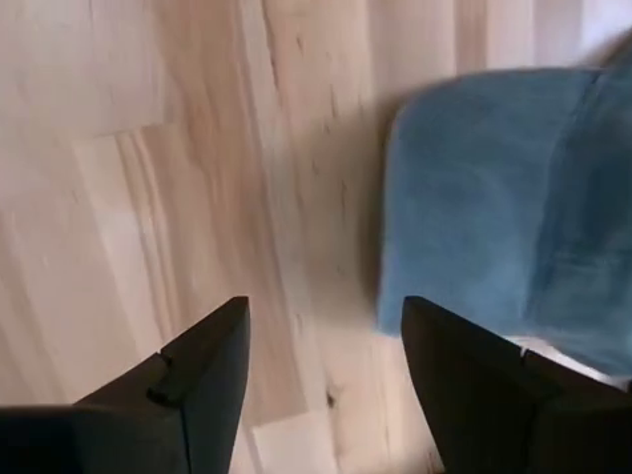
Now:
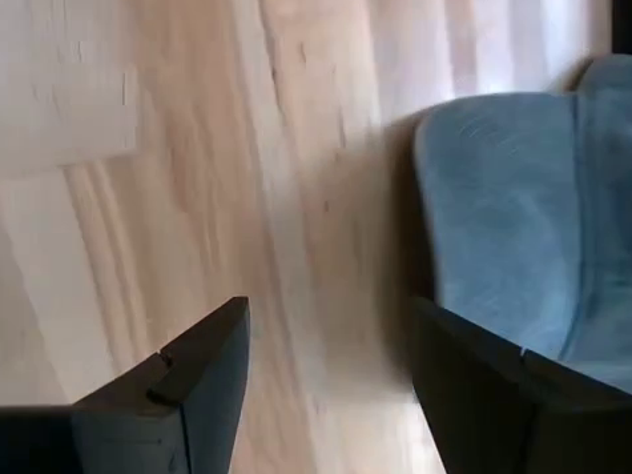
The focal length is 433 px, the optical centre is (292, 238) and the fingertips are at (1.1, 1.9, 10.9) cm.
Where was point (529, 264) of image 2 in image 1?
[480, 235]
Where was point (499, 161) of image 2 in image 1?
[474, 140]
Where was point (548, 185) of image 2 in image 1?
[520, 165]
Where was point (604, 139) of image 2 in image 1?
[603, 120]
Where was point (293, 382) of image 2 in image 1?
[280, 299]
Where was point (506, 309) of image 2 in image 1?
[454, 272]
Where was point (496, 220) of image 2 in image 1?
[455, 194]
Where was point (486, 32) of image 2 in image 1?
[501, 9]
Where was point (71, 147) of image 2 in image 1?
[115, 118]
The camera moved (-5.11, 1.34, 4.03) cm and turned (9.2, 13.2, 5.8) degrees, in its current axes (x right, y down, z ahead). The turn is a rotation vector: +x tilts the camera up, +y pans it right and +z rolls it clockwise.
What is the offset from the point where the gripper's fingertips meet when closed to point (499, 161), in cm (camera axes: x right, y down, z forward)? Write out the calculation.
Match in image 1: (474, 140)
Lens distortion: small
Corrected for the turn = (474, 140) rotated by (-9.2, -13.2, -5.8) degrees = (356, 204)
Shift in x = 356 - 499 = -143 px
Pixels from centre = 356 - 292 = 64 px
Depth = (focal length · move right - pixels from centre · move ahead) / shift = (433 · (-5.11) - 64 · 4.03) / (-143) = (-2212.63 - 257.92) / (-143) = -2470.55 / (-143) = 17.3 cm
Right of the camera = (x - centre x) · depth / focal length = (499 - 292) · 17.3 / 433 = 8.3 cm
Down from the camera = (y - centre y) · depth / focal length = (161 - 238) · 17.3 / 433 = -3.1 cm
Offset = (right, down, depth) - fingertips = (8.3, -3.1, 17.3) - (1.1, 1.9, 10.9) = (7.2, -5.0, 6.4) cm
Between the fingers? no
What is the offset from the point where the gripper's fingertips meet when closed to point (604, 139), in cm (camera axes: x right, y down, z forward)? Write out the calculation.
Match in image 1: (603, 120)
Lens distortion: small
Corrected for the turn = (603, 120) rotated by (-9.2, -13.2, -5.8) degrees = (457, 180)
Shift in x = 457 - 604 = -147 px
Pixels from centre = 457 - 292 = 165 px
Depth = (focal length · move right - pixels from centre · move ahead) / shift = (433 · (-5.11) - 165 · 4.03) / (-147) = (-2212.63 - 664.95) / (-147) = -2877.58 / (-147) = 19.6 cm
Right of the camera ≈ 14.3 cm
Down from the camera ≈ -4.6 cm
Offset = (right, down, depth) - fingertips = (14.3, -4.6, 19.6) - (1.1, 1.9, 10.9) = (13.2, -6.5, 8.7) cm
Between the fingers? no
